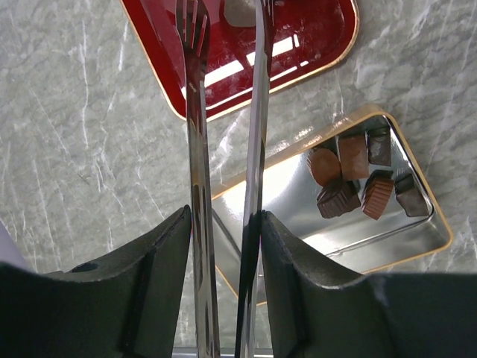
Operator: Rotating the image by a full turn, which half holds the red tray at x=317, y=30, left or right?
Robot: right
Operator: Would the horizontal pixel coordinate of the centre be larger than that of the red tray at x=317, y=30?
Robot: no
